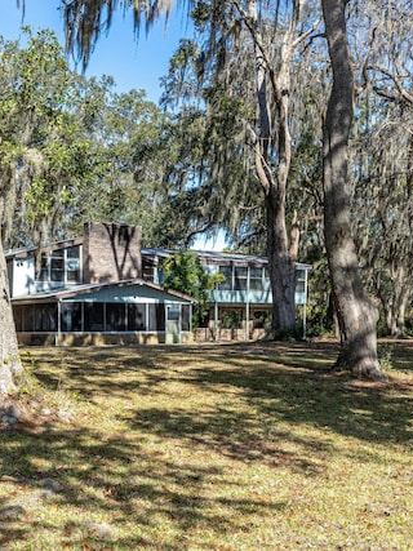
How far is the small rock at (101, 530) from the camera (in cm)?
455.5
